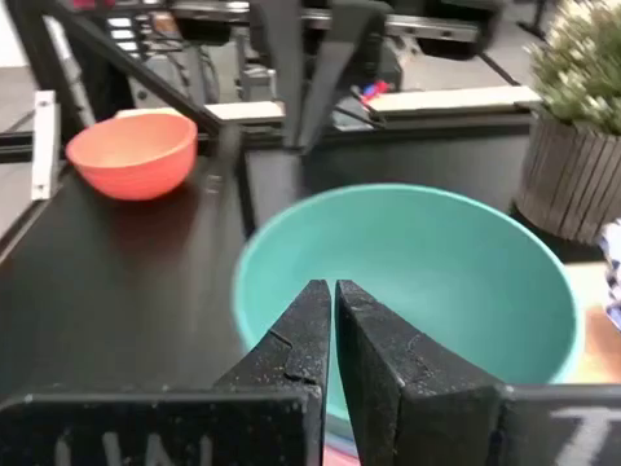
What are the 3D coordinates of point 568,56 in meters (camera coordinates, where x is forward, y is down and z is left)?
(0.366, -0.152, -0.222)

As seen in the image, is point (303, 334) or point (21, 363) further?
point (21, 363)

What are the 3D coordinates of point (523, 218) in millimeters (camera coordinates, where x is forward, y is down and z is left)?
(466, -16, -233)

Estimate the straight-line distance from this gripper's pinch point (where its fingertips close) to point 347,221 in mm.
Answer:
99

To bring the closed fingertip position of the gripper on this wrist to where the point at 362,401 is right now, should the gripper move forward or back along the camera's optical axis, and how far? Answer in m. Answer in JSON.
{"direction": "back", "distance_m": 0.030}

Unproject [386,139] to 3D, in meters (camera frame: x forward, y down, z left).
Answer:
(0.622, -0.137, -0.110)

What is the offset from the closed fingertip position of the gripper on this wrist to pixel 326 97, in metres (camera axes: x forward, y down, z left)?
(0.102, -0.087, -0.001)

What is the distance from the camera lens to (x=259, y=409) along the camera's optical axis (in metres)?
0.034

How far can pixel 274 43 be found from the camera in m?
0.207

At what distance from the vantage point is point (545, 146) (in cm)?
41.7

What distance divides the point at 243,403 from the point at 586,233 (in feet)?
1.571

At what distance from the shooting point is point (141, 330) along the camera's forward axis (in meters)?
0.356

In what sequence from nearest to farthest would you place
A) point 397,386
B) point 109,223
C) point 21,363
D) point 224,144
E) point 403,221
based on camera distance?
1. point 397,386
2. point 403,221
3. point 224,144
4. point 21,363
5. point 109,223

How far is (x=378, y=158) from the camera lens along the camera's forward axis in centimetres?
57.7

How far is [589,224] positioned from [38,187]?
2.120ft

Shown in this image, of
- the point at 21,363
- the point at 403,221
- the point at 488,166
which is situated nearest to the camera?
the point at 403,221

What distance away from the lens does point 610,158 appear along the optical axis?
14.68 inches

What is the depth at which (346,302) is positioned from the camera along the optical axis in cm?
9.1

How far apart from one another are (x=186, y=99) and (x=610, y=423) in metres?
0.625

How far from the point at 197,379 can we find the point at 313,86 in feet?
0.760

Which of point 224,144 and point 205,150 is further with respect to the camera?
point 205,150

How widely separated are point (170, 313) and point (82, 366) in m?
0.080

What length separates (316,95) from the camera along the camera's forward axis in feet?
0.691

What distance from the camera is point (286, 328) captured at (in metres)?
0.077

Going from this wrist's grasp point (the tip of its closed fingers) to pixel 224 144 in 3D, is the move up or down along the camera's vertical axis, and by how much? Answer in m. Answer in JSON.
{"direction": "up", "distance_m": 0.069}

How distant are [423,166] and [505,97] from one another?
0.878 ft
